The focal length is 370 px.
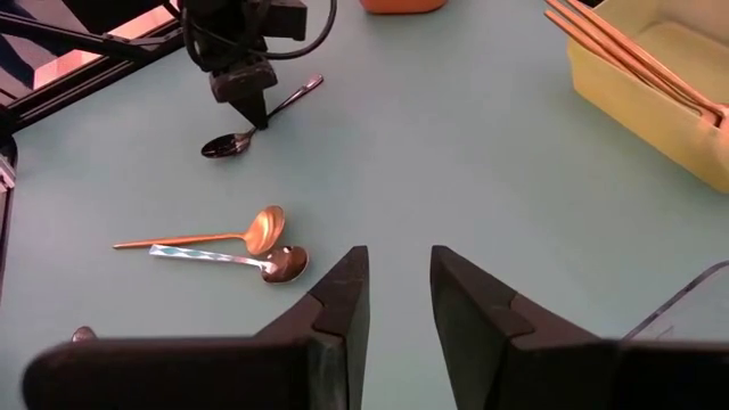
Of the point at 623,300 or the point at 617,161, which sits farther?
the point at 617,161

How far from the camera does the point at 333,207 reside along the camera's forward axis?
360mm

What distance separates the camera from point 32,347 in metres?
0.36

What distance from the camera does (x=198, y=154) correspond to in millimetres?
444

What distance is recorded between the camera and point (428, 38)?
1.487 ft

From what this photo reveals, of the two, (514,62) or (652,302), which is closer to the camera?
(652,302)

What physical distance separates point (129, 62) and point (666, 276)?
2.337ft

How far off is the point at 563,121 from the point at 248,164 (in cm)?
32.6

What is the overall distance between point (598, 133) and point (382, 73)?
0.778 feet

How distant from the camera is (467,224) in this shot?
32.0cm

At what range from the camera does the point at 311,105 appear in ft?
1.45

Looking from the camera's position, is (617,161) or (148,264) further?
(148,264)

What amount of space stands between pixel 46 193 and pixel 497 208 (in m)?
0.55

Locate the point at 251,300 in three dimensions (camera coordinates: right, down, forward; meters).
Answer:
(-0.102, 0.084, 0.331)

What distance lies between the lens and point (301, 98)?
1.481 feet

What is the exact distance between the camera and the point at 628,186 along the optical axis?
0.999 ft

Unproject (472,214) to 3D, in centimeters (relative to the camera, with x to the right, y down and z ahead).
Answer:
(9.3, 0.8, 32.4)
